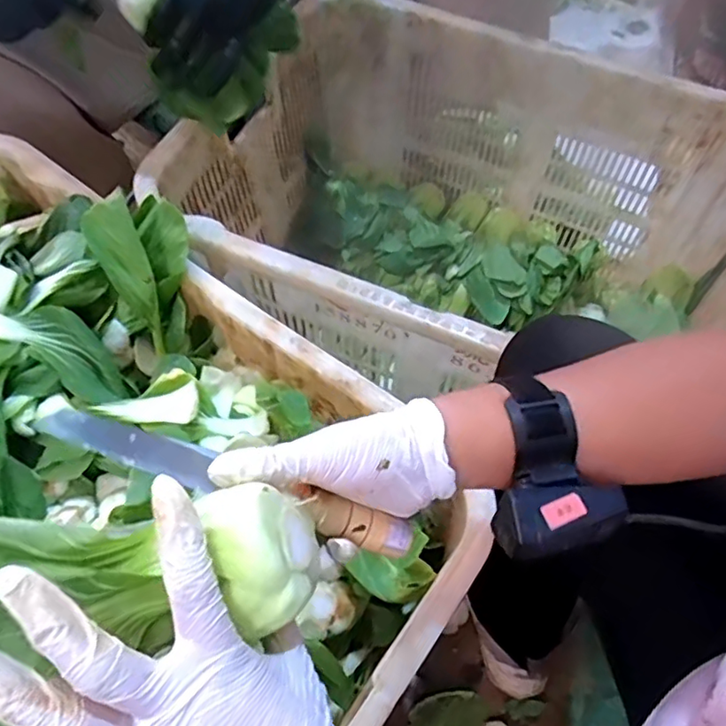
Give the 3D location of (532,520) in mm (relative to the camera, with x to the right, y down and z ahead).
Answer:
(88, 82, 297)

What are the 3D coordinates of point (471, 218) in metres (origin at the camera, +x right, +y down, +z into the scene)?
(0.168, -0.221, 0.912)

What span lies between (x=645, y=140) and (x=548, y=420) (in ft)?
2.011

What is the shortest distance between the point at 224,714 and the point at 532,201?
0.859 meters

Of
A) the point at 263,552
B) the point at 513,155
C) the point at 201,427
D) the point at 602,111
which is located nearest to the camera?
the point at 263,552

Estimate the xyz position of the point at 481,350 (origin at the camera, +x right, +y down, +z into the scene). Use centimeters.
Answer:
(10.5, -1.1, 51.6)

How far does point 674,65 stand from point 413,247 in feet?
2.737

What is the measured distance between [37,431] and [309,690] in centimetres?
39.7

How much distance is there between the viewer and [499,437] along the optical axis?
31.7 centimetres

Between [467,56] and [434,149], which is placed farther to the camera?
[434,149]

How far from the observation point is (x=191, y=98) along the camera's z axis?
1.959ft

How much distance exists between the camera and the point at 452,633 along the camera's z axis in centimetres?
70.6

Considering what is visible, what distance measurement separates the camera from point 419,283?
905 mm

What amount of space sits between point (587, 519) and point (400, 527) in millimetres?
104

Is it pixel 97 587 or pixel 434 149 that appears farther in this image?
pixel 434 149

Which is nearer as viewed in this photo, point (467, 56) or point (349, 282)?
point (349, 282)

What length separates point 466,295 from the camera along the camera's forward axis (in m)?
0.872

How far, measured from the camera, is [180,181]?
0.658m

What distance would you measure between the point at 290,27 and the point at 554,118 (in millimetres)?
365

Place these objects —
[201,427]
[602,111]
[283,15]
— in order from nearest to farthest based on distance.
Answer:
[201,427], [283,15], [602,111]

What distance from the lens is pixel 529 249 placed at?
87.2 cm

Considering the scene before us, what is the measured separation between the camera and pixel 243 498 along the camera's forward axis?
267mm

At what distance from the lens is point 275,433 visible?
0.503 meters
